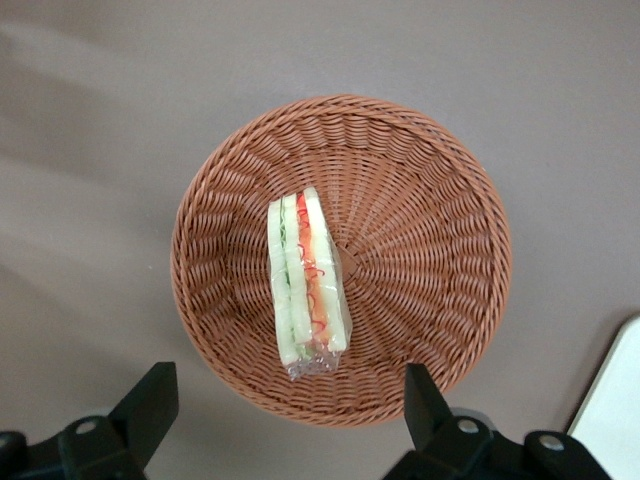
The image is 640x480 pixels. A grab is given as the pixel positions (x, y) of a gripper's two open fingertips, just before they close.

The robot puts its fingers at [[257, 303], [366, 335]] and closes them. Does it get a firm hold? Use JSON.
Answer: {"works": true}

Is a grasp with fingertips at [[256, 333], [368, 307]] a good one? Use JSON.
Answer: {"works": true}

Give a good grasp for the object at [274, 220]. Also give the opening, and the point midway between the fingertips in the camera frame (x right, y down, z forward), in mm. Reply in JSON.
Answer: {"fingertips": [[251, 315], [366, 292]], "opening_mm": 89, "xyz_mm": [-11, 44, 294]}

